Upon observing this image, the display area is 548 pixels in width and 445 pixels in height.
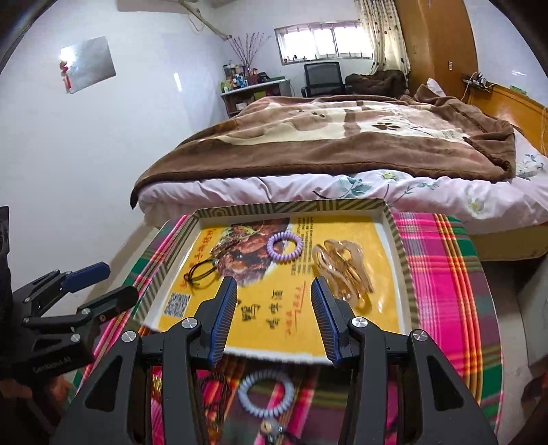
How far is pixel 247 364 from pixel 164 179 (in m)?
0.670

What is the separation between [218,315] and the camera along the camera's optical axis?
0.086 metres

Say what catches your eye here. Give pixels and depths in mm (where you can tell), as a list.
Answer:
- shallow yellow-lined box lid (399, 236): 227 mm
- pale blue coil tie (265, 393)
- teal bead (215, 263): 303 mm
- purple coil hair tie (284, 246)
- plaid cloth (445, 274): 203 mm

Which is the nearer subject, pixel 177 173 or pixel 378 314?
pixel 378 314

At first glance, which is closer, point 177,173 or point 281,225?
point 281,225

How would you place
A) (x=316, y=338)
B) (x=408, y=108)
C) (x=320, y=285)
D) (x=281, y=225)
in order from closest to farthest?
(x=320, y=285), (x=316, y=338), (x=281, y=225), (x=408, y=108)

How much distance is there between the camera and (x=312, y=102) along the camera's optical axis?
1459 mm

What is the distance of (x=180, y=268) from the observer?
314 millimetres

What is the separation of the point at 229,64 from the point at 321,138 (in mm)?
2298

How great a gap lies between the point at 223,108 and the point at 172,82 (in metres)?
0.854

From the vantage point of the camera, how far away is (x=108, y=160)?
1008 mm

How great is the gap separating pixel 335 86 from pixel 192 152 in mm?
2083

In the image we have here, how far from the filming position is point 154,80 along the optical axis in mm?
1197

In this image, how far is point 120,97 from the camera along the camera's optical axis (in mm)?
963

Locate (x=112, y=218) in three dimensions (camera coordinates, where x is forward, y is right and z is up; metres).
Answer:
(1.095, -1.056, 0.072)

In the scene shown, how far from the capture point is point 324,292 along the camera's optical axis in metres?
0.100

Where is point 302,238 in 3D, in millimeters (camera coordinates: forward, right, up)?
(306, 44, -13)

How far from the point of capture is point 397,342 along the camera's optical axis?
0.066 m
